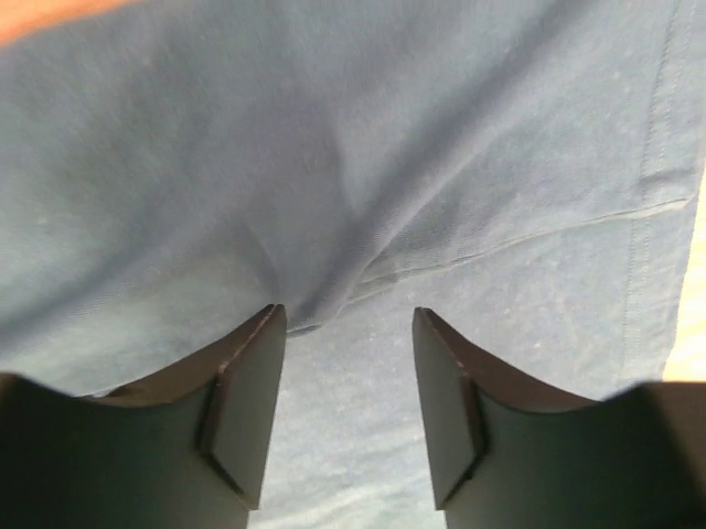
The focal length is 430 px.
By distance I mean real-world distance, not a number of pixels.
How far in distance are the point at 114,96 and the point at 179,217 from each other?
0.040 m

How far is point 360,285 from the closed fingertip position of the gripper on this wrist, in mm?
24

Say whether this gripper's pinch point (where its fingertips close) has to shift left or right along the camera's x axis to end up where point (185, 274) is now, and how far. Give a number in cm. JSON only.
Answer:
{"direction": "left", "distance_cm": 5.8}

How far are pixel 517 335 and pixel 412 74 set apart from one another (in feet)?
0.416

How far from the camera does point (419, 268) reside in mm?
172

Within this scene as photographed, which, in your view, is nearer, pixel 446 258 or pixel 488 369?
pixel 488 369

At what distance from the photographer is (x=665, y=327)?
21.8cm

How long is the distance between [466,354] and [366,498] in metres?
0.175

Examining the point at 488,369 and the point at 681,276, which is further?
the point at 681,276

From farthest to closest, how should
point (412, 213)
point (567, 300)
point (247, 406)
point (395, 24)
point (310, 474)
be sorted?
1. point (310, 474)
2. point (567, 300)
3. point (412, 213)
4. point (395, 24)
5. point (247, 406)

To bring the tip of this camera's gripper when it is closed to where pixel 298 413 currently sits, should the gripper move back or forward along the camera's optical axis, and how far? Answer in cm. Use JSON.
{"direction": "forward", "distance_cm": 4.7}

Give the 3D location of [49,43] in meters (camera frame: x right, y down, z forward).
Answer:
(-0.083, -0.060, 0.116)

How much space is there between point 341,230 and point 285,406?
0.286 feet

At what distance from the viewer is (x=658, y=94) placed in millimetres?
157

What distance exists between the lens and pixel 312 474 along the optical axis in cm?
21.7

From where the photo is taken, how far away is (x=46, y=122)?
12.4 centimetres

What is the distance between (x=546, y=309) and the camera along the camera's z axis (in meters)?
0.196

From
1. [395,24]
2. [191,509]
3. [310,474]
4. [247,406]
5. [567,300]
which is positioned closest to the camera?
[191,509]

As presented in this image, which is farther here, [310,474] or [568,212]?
[310,474]

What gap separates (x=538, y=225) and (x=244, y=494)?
143mm

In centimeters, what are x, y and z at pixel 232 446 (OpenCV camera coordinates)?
(-2.5, 3.8, 8.8)

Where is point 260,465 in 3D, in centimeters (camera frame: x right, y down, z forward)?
(-2.5, 5.5, 11.6)

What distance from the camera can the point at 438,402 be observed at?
10.7 centimetres

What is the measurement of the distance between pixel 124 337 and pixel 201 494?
0.351 ft

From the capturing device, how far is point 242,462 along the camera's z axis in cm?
9.6

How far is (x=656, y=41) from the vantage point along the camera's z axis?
14.8 centimetres

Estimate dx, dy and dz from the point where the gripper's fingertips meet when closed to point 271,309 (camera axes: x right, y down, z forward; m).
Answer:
(-0.024, -0.004, -0.011)
